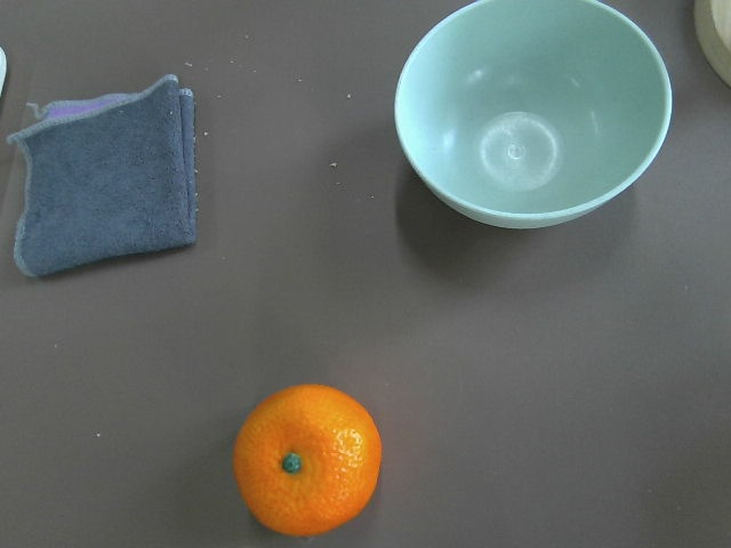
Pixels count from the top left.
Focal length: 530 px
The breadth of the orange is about 7 cm.
